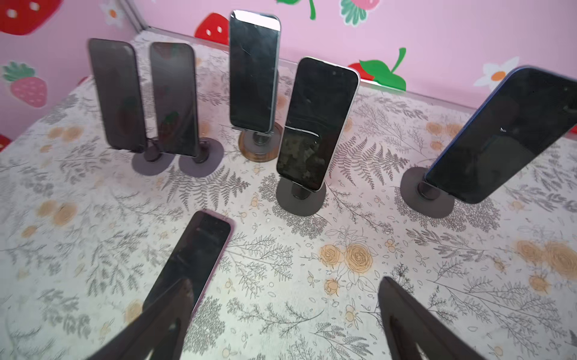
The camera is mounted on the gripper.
lateral move to align with the phone near column 325, row 86 (cm) = right 4.7
wrist-cam vertical offset from the gripper's centerline to the phone near column 325, row 86 (cm) = up 6.9
fingertip plane to the phone near column 325, row 86 (cm) = 17.4
